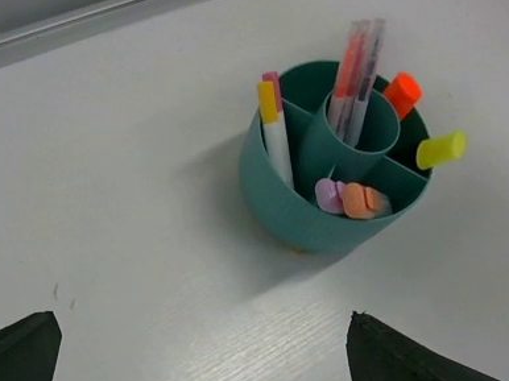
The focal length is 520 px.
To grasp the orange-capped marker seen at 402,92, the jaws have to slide right.
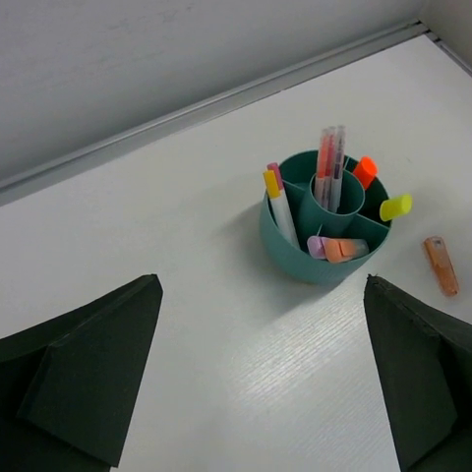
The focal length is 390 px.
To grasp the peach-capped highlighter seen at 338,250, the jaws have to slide right.
